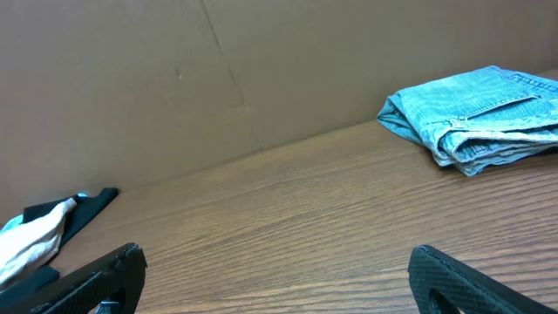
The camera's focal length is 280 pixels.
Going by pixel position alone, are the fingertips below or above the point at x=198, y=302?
In the picture, the fingertips are above the point at x=198, y=302.
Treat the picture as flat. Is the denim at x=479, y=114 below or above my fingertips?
In the picture, the denim at x=479, y=114 is above the fingertips.
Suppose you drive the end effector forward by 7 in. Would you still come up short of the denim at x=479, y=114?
yes
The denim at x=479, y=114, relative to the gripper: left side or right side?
Right, judging by the image.
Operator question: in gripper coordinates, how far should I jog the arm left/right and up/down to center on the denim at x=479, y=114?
It's 10.9 in right and 1.4 in down in the gripper's frame.
